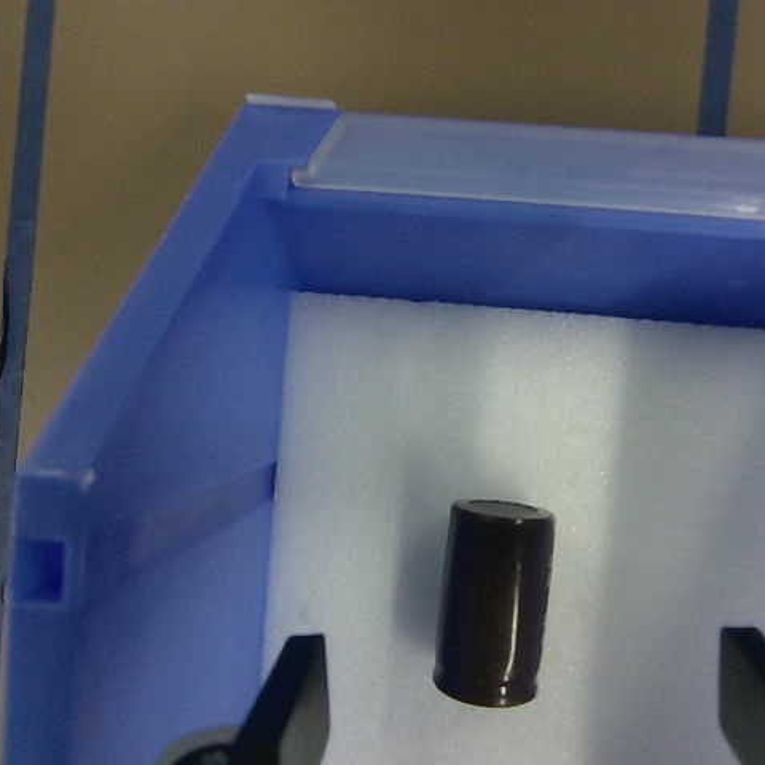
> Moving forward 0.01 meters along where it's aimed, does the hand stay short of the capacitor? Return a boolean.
true
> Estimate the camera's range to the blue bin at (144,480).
0.148 meters
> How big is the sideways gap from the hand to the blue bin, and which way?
0.076 meters left
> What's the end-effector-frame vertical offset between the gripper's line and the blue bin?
0.040 meters up
